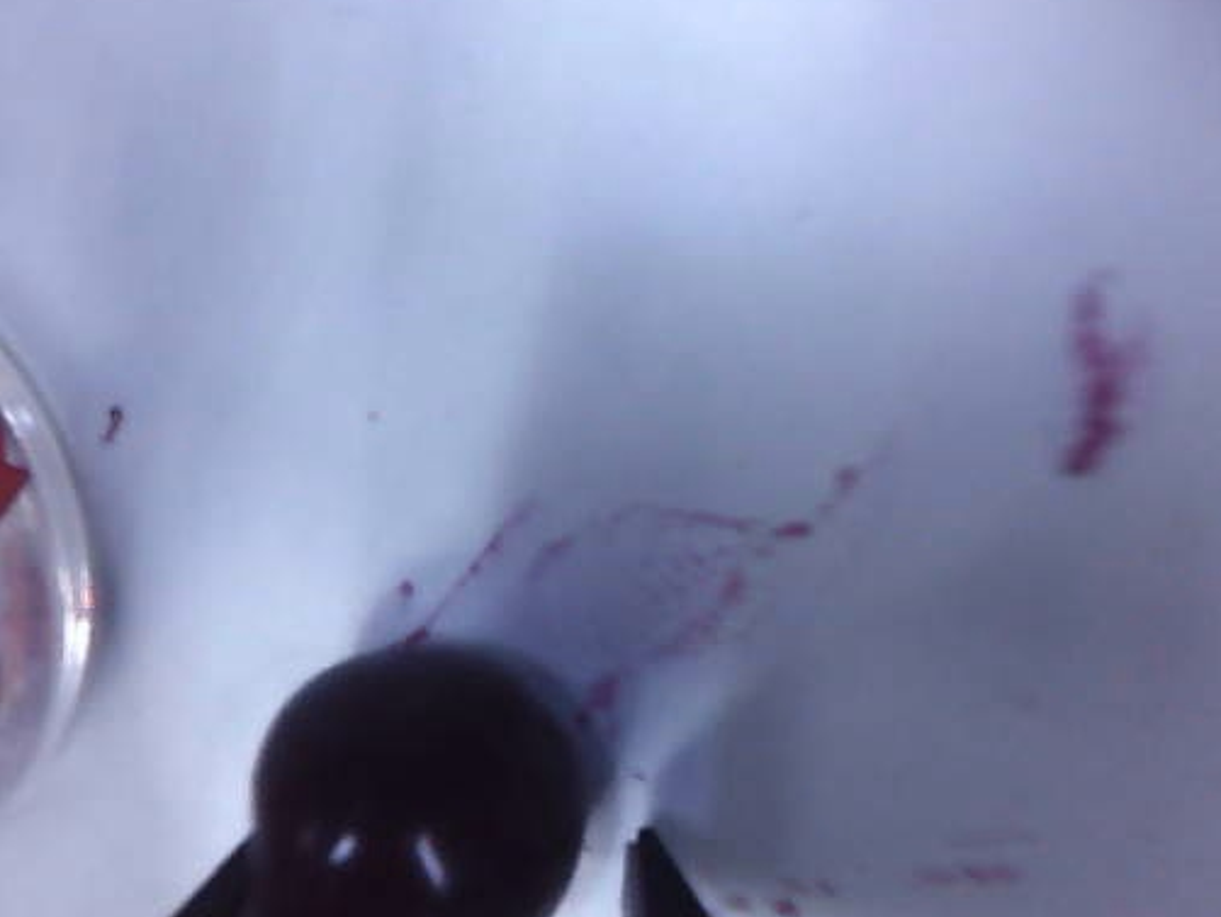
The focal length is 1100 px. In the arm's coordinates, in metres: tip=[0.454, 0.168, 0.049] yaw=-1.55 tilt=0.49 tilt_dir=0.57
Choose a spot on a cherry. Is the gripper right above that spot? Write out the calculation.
Cherry: at (417, 813)
Where the gripper would land: (452, 838)
Gap right in the picture ≈ 0.000 m
Gap up in the picture ≈ 0.006 m
Picture right, in the arm's axes = (cos(yaw), sin(yaw)) = (cos(-1.55), sin(-1.55)) = (0.021, -1.000)
Picture up, in the arm's axes = (-sin(yaw), cos(yaw)) = (1.000, 0.021)
Move = gap right × picture right + gap up × picture up = 0.000 × (0.021, -1.000) + 0.006 × (1.000, 0.021) = (0.006, 0.000) m
New position = tip + move = (0.454, 0.168) + (0.006, 0.000) = (0.460, 0.168) m
Distance to move = √(0.006² + 0.000²) = 0.006 m
Lined up (within 0.02 m)? 0.006 < 0.02, so yes
